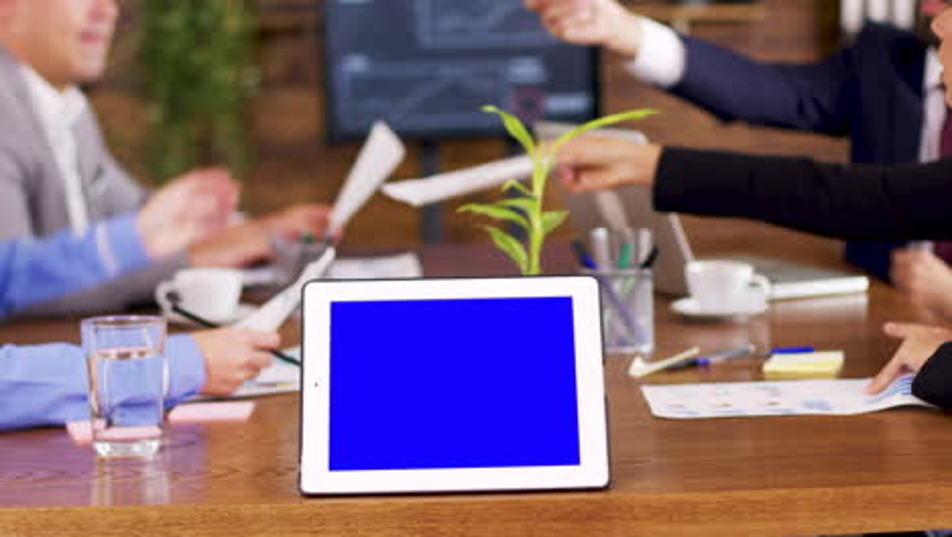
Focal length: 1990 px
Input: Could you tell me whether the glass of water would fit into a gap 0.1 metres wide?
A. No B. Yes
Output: B
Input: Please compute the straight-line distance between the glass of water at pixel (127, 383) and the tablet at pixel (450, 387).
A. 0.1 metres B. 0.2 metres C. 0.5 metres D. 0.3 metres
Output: D
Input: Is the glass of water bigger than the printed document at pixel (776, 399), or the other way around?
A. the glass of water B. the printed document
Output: B
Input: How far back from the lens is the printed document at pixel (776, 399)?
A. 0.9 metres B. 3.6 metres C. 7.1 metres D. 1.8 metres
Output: D
